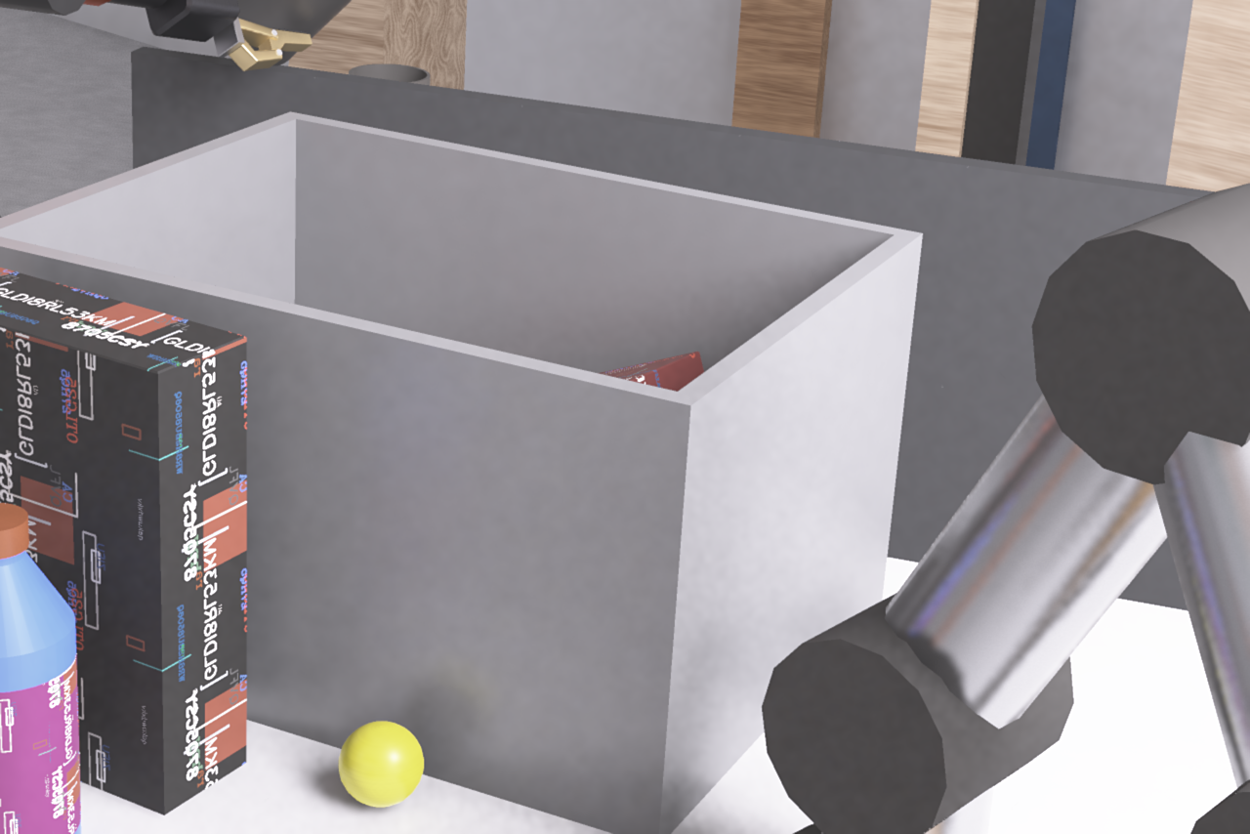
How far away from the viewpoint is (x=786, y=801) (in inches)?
45.23

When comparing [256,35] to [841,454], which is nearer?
[841,454]

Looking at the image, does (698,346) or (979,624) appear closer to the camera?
(979,624)

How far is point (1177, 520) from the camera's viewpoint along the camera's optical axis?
2.710ft

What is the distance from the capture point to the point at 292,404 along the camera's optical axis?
111.6cm

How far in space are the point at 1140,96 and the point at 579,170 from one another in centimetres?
281.5

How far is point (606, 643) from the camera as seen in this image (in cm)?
108.0

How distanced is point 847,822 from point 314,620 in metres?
0.308

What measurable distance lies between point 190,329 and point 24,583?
0.457 feet

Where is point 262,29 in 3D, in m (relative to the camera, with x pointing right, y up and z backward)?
(-0.254, 0.271, -1.671)

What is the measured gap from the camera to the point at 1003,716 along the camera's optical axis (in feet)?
3.120

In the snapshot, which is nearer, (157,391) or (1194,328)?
(1194,328)

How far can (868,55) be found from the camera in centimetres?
433.3

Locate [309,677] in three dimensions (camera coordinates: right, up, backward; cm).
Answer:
(-15.4, -12.7, -116.4)

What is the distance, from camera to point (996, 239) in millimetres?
1688

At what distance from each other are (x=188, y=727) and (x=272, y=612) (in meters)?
0.082

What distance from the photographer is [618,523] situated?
1057 mm
